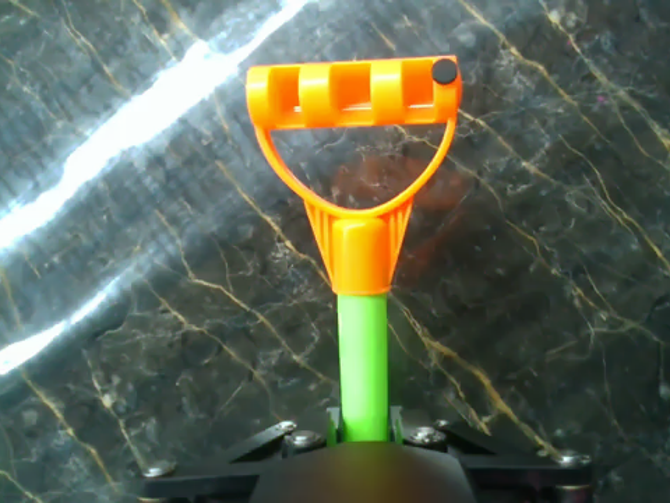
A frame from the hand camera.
Input: How far do you reckon pixel (445, 340) is from pixel (254, 164)? [centimeters]
Output: 13.2 centimeters
Input: Give me the depth of pixel (445, 340). [centimeters]
Output: 30.2 centimeters
Input: Measure the straight-line distance from pixel (323, 31) to pixel (42, 85). [centimeters]
Output: 15.7 centimeters
Input: Not the pixel distance, the real one: how far is pixel (478, 111) from pixel (323, 186)? [centimeters]
Output: 8.6 centimeters
Input: Work out how far pixel (323, 186) is from the camera's viewpoint. [centimeters]
Output: 32.0 centimeters
Input: Tell me how far into the scene pixel (478, 111) sits, measured from the camera. [centimeters]
Output: 30.8 centimeters
Input: At what distance from the camera does pixel (254, 164) appear? [centimeters]
Output: 32.8 centimeters
Input: Looking at this photo, what's the depth of pixel (42, 85)? [centimeters]
Output: 35.5 centimeters
